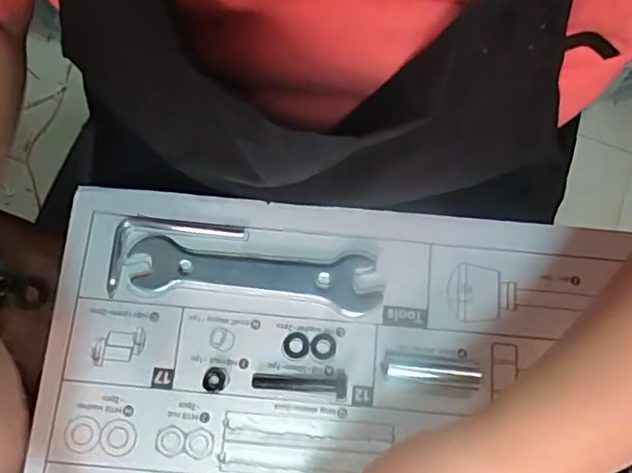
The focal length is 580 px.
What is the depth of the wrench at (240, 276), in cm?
35.4
